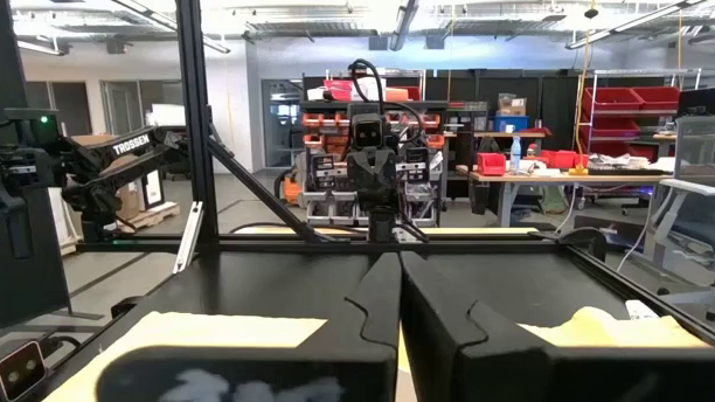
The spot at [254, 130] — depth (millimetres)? Roughly 5095 millimetres.
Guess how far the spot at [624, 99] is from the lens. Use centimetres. Roughly 331 centimetres.
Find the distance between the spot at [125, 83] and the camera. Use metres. Roughly 4.84 metres.
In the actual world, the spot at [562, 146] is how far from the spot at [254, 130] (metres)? Roughly 3.71 metres.
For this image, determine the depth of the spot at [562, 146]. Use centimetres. Roughly 356 centimetres.
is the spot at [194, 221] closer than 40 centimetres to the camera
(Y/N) N.
